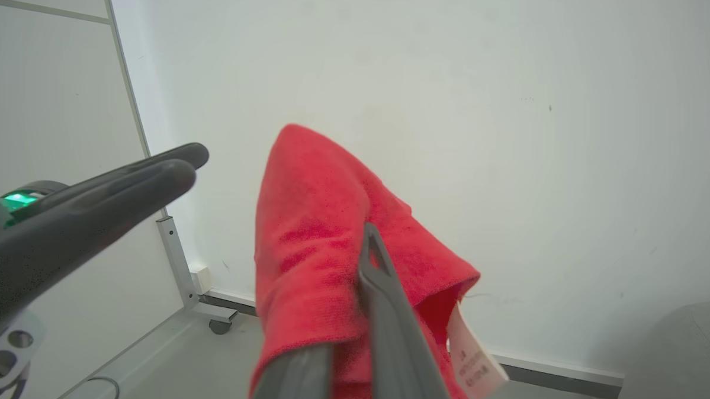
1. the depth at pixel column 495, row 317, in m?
0.597
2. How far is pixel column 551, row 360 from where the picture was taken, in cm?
57.7
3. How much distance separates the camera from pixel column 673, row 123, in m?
0.394
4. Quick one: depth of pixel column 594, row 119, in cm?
43.4
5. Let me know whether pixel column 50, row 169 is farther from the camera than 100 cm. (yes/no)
no
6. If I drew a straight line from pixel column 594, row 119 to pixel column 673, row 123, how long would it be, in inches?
4.1
